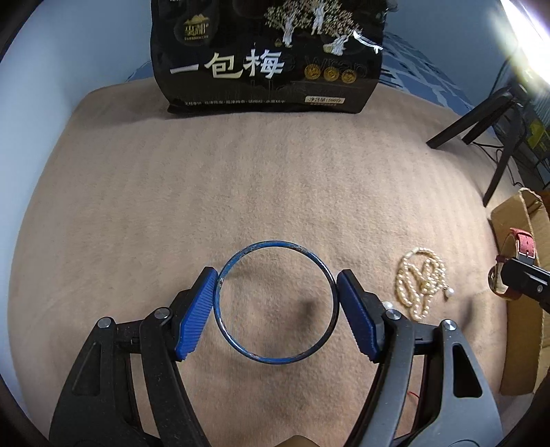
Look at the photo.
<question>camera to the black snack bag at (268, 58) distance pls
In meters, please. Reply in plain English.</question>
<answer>The black snack bag at (268, 58) has a depth from the camera of 0.162 metres.</answer>
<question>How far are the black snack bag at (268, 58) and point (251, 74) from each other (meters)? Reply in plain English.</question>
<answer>In the real scene, the black snack bag at (268, 58) and point (251, 74) are separated by 0.023 metres, point to point.</answer>
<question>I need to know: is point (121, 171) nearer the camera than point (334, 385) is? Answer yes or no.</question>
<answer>no</answer>
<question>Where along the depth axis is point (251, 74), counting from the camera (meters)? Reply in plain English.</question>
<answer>The photo places point (251, 74) at a depth of 0.171 metres.</answer>
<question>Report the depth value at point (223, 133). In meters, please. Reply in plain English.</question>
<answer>The estimated depth of point (223, 133) from the camera is 0.193 metres.</answer>
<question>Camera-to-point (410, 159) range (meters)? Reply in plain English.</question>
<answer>Looking through the camera, point (410, 159) is about 0.197 metres away.</answer>
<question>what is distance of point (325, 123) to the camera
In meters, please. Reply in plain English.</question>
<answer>The camera is separated from point (325, 123) by 0.209 metres.</answer>
